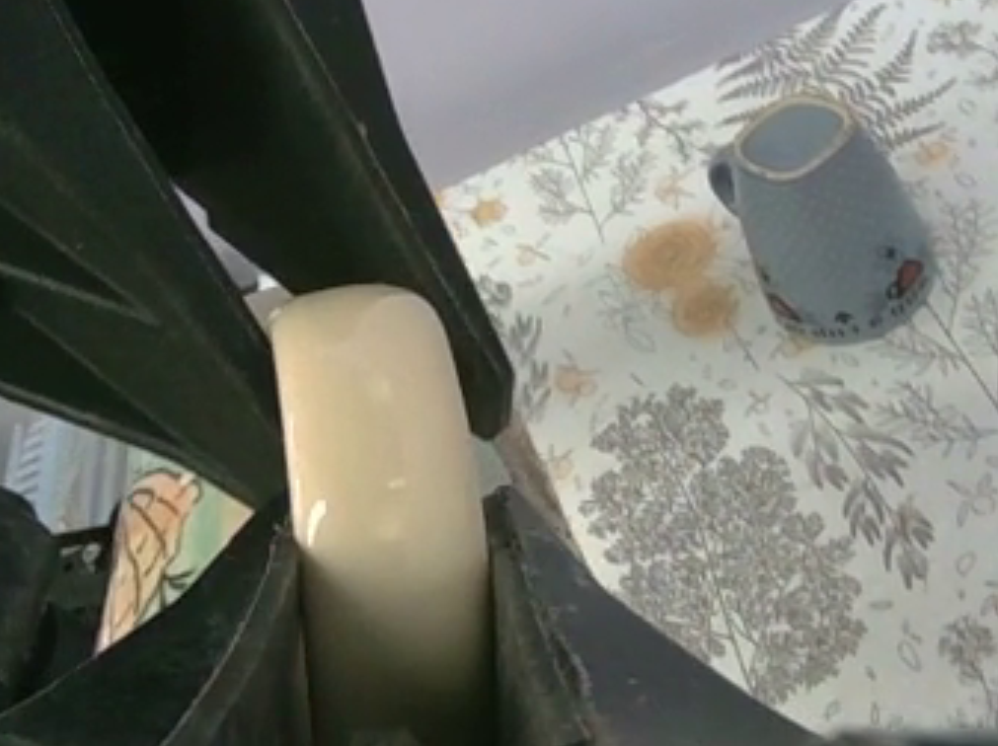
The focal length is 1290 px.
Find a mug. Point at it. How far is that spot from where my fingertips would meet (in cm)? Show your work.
Where the fingertips would meet: at (399, 510), depth ≈ 14.9 cm
Mug: at (806, 187), depth ≈ 47.1 cm
Forward = object depth - fingertip depth = 47.1 - 14.9 = 32.2 cm
Right of the fingertips ≈ 14.8 cm
Down from the fingertips ≈ -7.9 cm
Straight-line distance = √(forward² + right² + down²) = √(32.2² + 14.8² + (-7.9)²) = 36.3 cm
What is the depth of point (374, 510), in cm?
11.8
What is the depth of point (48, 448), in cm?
73.9
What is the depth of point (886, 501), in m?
0.470
